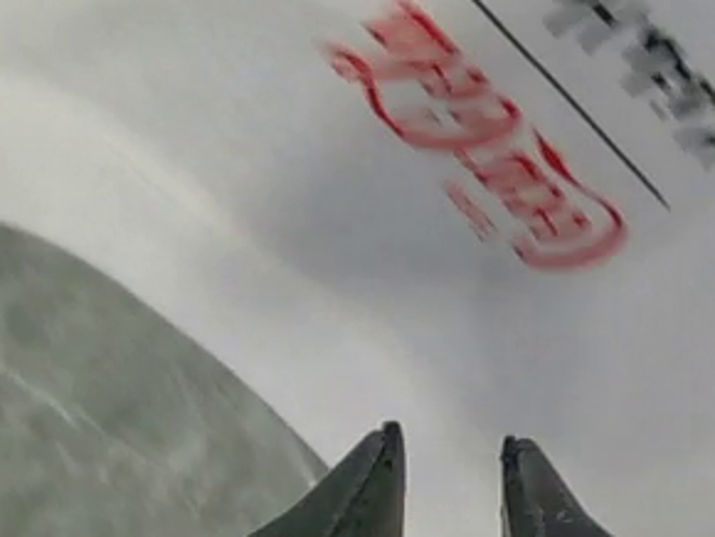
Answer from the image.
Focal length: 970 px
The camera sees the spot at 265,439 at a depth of 20.8 cm.
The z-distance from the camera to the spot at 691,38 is 17.0 cm.
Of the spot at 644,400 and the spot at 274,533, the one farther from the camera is the spot at 644,400.
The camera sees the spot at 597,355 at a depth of 19.3 cm.
